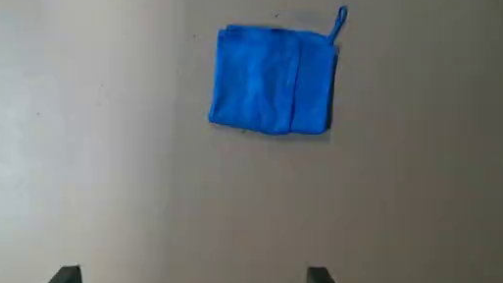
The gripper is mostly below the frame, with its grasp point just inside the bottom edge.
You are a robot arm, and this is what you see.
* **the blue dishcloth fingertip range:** 0.434 m.
